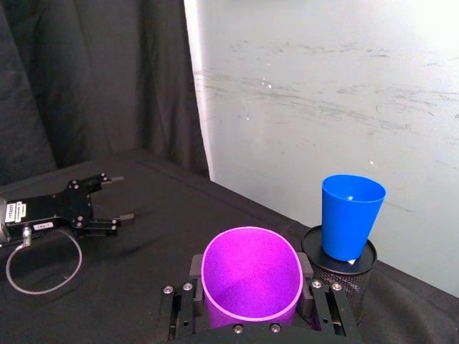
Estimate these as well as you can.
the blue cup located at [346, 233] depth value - 11.4 inches
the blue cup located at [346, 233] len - 3.7 inches
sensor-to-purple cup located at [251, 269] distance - 6.7 inches
